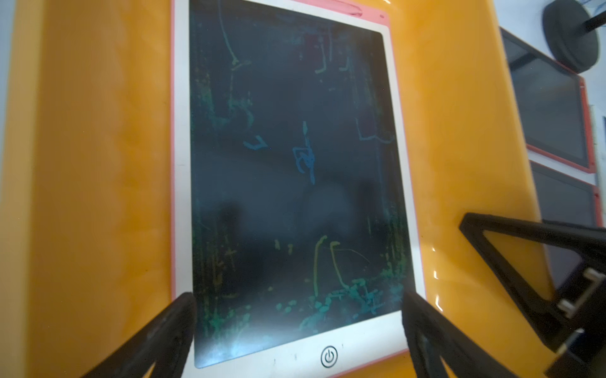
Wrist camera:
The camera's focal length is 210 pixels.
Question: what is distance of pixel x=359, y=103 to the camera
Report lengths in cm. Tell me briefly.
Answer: Pixel x=359, y=103 is at a depth of 17.7 centimeters.

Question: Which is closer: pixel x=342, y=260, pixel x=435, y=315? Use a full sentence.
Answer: Comparing how far pixel x=342, y=260 and pixel x=435, y=315 are from the camera, the nearer is pixel x=435, y=315.

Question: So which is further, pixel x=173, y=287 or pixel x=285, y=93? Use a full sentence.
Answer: In terms of distance to the camera, between pixel x=173, y=287 and pixel x=285, y=93 the larger belongs to pixel x=285, y=93.

